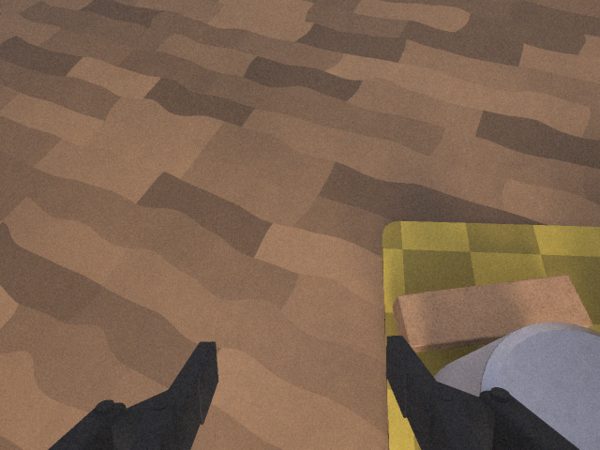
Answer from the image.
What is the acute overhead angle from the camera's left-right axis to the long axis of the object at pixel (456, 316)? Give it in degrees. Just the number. 6
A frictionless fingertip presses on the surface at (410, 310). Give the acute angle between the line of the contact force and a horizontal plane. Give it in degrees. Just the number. 90
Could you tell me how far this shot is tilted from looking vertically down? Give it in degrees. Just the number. 29
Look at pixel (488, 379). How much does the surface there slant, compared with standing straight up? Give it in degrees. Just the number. 45
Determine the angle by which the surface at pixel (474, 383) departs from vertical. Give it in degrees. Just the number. 0
